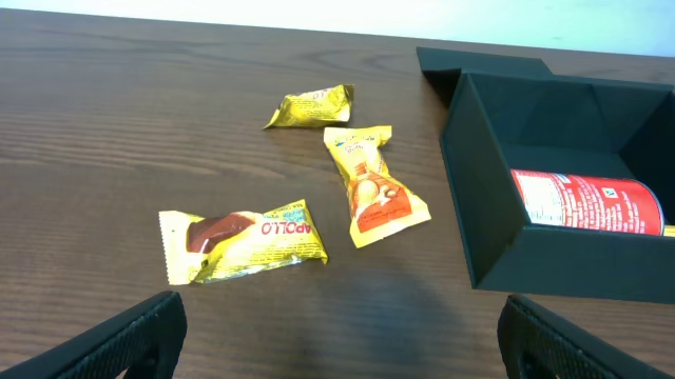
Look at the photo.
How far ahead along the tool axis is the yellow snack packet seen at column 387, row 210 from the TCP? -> About 6.6 inches
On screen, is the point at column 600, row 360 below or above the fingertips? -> Below
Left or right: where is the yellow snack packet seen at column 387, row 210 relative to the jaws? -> Right
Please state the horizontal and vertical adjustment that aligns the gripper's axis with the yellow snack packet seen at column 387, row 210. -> 1.5 inches right, 2.5 inches down
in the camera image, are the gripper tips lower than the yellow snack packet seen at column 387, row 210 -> Yes
